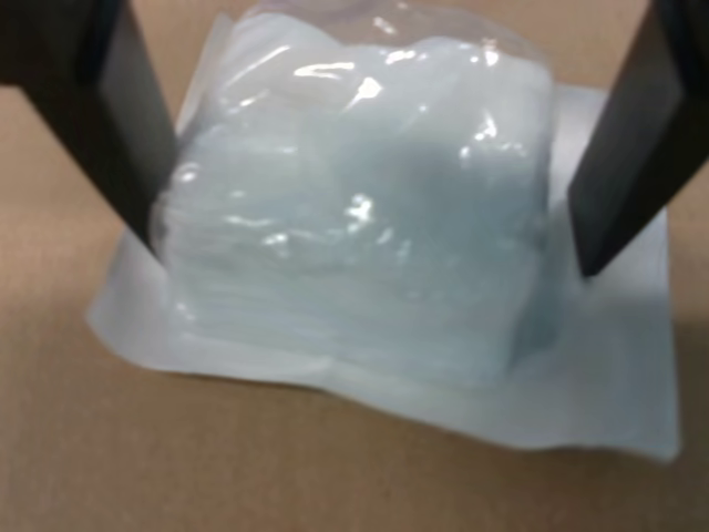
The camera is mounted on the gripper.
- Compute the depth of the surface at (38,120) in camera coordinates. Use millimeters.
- About 136 millimeters.
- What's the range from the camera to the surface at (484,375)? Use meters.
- Depth: 0.104 meters.
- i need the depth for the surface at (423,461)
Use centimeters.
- The depth is 10.1 centimeters.
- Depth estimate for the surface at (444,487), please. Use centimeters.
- Roughly 10.0 centimeters.
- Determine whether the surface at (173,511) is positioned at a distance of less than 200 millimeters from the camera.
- Yes
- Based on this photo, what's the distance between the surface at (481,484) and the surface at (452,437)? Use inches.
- 0.3 inches or so.
